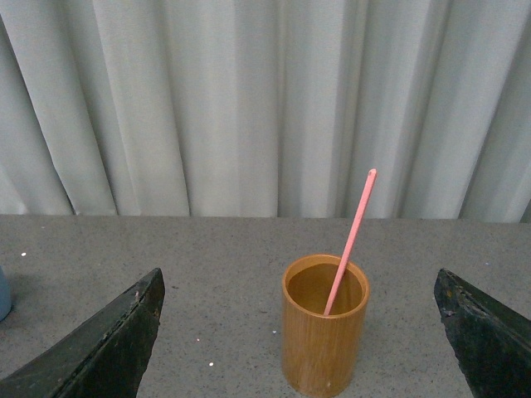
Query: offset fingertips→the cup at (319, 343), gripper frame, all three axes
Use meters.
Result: Right by 0.040 m, down by 0.185 m, forward by 0.114 m
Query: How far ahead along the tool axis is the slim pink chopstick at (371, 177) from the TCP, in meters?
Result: About 0.174 m
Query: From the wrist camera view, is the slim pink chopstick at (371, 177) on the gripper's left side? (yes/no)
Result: No
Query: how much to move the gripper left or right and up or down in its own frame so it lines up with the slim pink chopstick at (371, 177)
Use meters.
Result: Right by 0.079 m, down by 0.050 m
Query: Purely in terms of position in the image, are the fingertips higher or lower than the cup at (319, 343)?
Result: Higher
